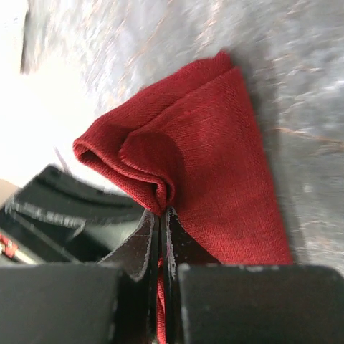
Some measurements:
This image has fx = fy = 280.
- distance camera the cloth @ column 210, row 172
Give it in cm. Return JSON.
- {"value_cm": 13.7}
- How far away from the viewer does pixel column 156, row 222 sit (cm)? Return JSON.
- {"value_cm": 11.8}
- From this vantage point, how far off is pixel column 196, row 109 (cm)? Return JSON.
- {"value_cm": 12.9}
